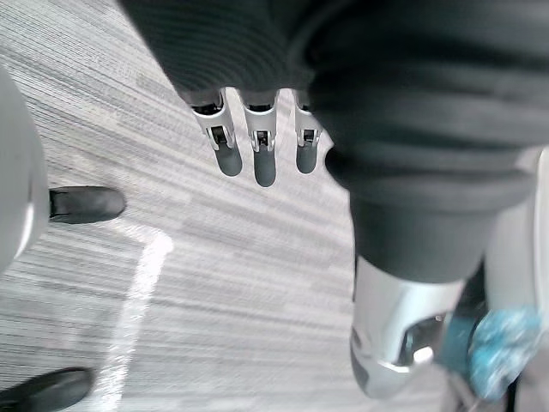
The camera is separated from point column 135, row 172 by 51.7 cm.
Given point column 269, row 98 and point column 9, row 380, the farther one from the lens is point column 9, row 380.
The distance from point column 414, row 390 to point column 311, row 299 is 67.8 cm.
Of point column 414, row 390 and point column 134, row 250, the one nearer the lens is point column 134, row 250.
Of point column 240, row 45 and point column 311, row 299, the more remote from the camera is point column 311, row 299.
